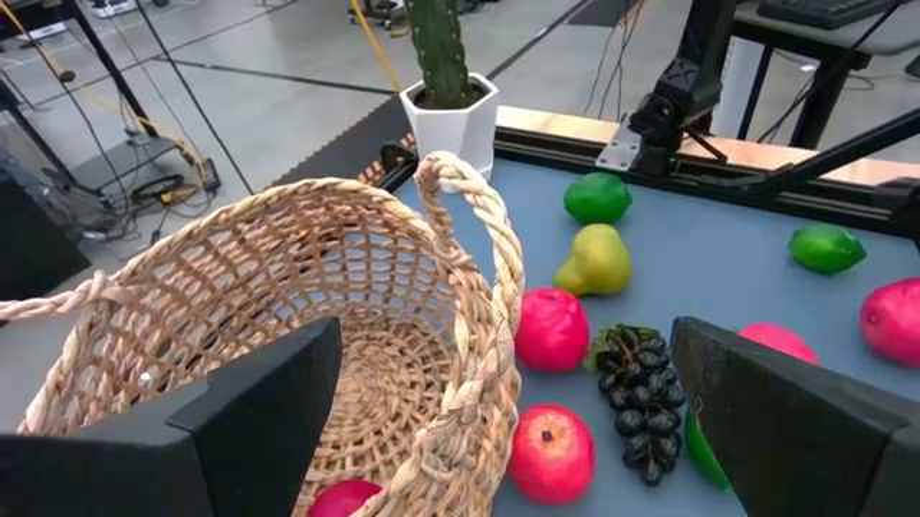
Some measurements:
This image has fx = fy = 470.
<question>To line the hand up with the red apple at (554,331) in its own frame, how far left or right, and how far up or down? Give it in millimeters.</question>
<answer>75 mm right; 157 mm down</answer>
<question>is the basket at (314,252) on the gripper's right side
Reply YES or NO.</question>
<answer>NO</answer>
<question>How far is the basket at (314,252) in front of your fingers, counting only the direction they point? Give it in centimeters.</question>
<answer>34.6 cm</answer>
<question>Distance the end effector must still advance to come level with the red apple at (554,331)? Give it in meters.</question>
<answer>0.298 m</answer>
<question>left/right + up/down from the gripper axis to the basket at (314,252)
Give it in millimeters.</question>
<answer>162 mm left; 94 mm down</answer>
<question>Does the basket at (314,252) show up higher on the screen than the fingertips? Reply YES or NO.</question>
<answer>YES</answer>
